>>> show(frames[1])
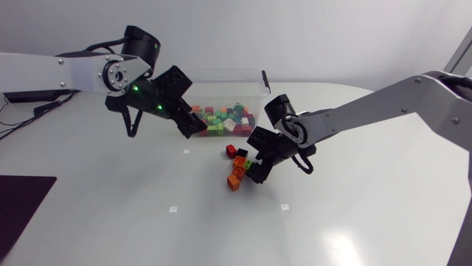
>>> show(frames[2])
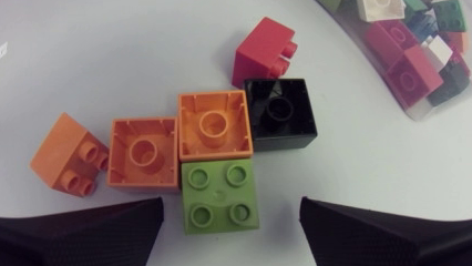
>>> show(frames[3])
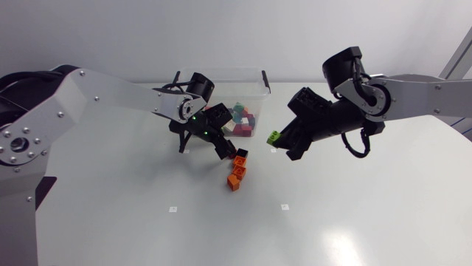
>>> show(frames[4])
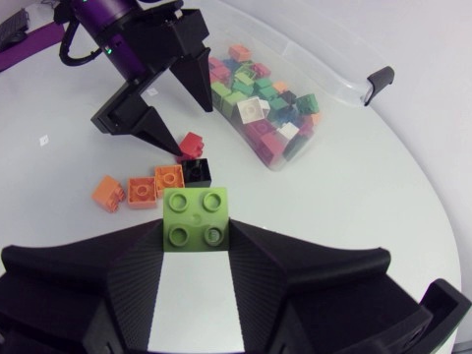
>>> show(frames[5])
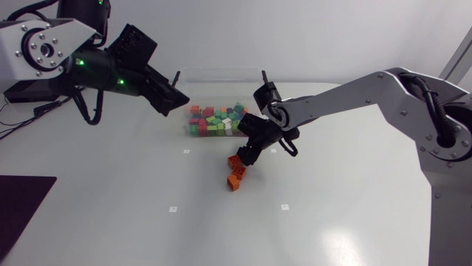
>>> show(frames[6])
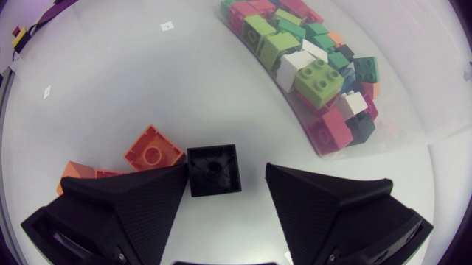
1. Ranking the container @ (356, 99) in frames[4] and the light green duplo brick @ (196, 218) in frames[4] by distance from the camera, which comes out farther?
container
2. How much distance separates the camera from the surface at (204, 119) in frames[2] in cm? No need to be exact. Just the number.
11
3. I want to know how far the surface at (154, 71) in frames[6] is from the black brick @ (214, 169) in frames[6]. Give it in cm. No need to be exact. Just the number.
11
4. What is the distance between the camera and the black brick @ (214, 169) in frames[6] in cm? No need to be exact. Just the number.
11
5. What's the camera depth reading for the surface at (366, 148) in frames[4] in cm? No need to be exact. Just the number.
39
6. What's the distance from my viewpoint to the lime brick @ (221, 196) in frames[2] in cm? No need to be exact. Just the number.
10
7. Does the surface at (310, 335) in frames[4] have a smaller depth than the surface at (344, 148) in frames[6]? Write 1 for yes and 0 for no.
1
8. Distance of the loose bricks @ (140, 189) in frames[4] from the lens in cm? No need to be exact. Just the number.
23
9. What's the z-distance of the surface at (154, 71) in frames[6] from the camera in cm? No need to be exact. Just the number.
15
